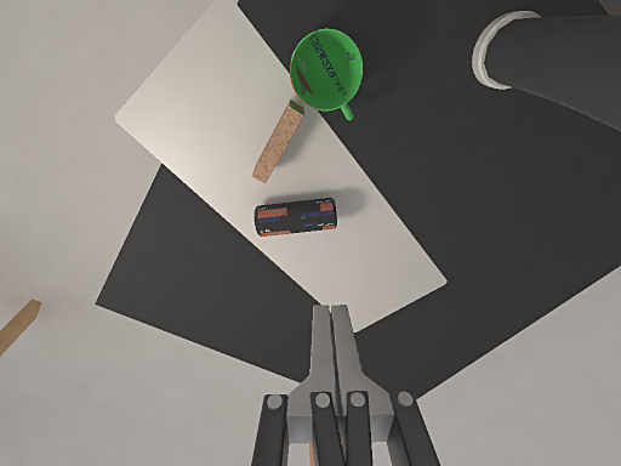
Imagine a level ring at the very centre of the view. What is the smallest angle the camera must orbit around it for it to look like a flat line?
58°.

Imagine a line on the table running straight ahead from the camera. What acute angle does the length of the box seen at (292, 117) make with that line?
34°.

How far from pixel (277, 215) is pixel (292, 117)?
15.6 centimeters.

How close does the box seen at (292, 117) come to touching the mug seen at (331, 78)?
1.6 centimeters.

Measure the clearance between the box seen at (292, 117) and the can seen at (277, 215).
5.0 centimeters.

